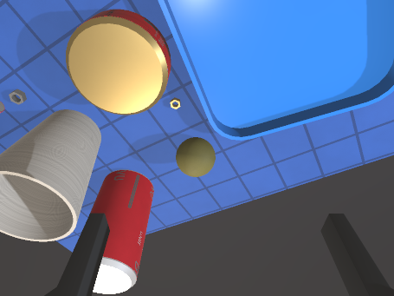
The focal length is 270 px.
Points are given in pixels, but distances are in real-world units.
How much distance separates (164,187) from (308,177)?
7.12 inches

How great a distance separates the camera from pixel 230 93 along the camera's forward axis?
0.263 metres

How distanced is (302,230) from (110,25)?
5.112 feet

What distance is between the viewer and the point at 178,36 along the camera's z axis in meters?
0.215

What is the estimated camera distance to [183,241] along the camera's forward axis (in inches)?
62.98

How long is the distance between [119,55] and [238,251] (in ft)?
5.343

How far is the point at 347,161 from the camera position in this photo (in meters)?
0.317

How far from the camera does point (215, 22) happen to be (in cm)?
22.3

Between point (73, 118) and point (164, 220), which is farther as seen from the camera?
point (164, 220)

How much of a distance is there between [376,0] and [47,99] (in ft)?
1.016

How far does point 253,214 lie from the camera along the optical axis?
4.683 ft

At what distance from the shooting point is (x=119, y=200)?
0.950 ft

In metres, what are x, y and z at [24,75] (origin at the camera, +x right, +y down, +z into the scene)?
(-0.170, -0.071, 0.258)

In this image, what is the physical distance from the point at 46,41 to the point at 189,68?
133 millimetres

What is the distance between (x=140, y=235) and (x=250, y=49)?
0.213 meters

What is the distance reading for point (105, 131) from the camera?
11.72 inches

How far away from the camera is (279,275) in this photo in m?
1.811

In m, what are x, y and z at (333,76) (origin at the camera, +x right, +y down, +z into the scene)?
(0.126, -0.066, 0.251)

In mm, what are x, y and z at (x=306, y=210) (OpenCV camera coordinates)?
(561, 321, 1400)
